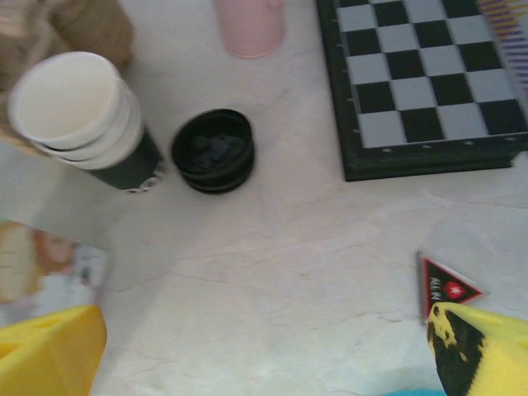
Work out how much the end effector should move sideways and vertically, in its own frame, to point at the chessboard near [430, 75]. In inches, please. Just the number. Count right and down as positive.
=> (7.2, -1.5)
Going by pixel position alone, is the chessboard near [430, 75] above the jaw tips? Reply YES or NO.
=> YES
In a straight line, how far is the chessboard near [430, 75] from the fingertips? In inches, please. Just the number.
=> 14.1
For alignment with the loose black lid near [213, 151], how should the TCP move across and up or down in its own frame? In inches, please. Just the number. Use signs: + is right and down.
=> (-2.1, 1.5)
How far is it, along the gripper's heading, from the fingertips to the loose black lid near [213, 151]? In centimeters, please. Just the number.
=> 27.2
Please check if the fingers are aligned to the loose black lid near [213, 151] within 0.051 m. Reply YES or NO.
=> NO
